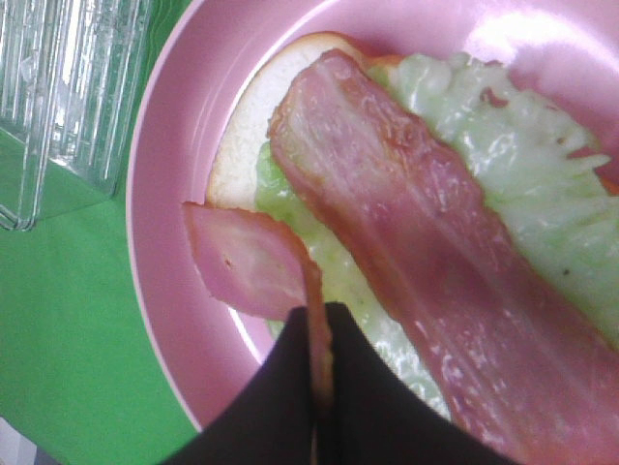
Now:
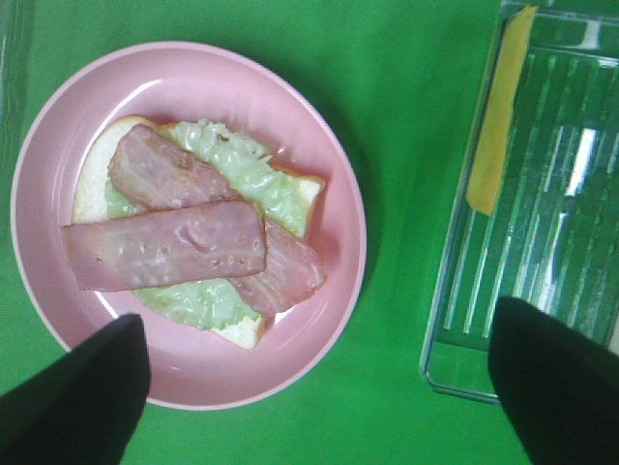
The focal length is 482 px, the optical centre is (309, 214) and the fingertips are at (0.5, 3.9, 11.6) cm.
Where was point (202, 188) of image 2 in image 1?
[425, 192]
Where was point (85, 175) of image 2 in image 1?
[235, 127]
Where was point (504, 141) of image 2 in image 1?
out of view
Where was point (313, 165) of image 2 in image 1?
out of view
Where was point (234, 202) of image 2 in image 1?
[479, 246]
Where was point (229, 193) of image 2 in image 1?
[480, 216]
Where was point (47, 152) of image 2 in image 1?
[191, 80]
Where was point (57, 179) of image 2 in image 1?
[199, 125]
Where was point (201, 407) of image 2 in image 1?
out of view
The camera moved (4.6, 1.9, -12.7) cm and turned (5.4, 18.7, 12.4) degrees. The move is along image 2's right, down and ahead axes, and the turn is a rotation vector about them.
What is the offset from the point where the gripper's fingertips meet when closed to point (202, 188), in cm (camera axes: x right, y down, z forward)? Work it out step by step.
In image 1: (425, 192)
Lens distortion: small
With the camera's turn undone = (425, 192) rotated by (-5.4, -18.7, -12.4) degrees = (264, 231)
Shift in x = 264 - 202 = 62 px
Pixels from centre = 264 - 309 = -45 px
Depth = (focal length · move right - pixels from centre · move ahead) / shift = (482 · 4.6 - (-45) · (-12.7)) / 62 = (2217.2 - 571.5) / 62 = 1645.7 / 62 = 26.5 cm
Right of the camera = (x - centre x) · depth / focal length = (202 - 309) · 26.5 / 482 = -5.9 cm
Down from the camera = (y - centre y) · depth / focal length = (188 - 214) · 26.5 / 482 = -1.4 cm
From the fingertips = (right, down, depth) - fingertips = (-5.9, -1.4, 26.5) - (0.5, 3.9, 11.6) = (-6.4, -5.3, 14.9) cm
Would closing now pinch that exact spot? no
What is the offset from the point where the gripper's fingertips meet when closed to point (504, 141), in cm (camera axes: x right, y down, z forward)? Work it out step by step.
In image 1: out of view, so can't triangulate
Estimated depth ≈ 20.5 cm
Right of the camera = (x - centre x) · depth / focal length = (504 - 309) · 20.5 / 482 = 8.3 cm
Down from the camera = (y - centre y) · depth / focal length = (141 - 214) · 20.5 / 482 = -3.1 cm
From the fingertips = (right, down, depth) - fingertips = (8.3, -3.1, 20.5) - (0.5, 3.9, 11.6) = (7.8, -7.0, 8.9) cm
Would closing now pinch that exact spot? no
